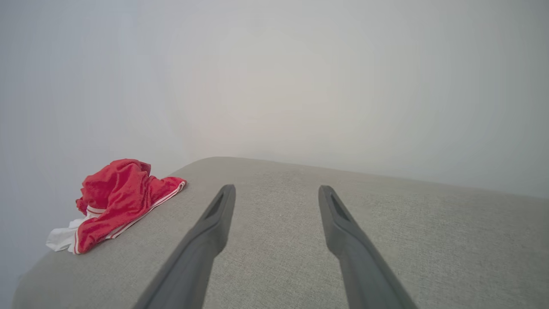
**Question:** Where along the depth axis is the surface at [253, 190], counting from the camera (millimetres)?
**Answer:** The surface at [253, 190] sits about 399 millimetres away.

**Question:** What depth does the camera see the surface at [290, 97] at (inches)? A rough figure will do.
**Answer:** 22 inches or so.

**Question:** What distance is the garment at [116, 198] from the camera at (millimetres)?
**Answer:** That's 390 millimetres.

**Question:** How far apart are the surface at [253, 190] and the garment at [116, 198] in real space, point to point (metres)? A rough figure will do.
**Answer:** About 0.26 metres.

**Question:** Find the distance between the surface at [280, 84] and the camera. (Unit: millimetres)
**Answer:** Its depth is about 565 millimetres.

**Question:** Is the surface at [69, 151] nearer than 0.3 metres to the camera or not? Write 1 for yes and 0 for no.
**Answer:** 0

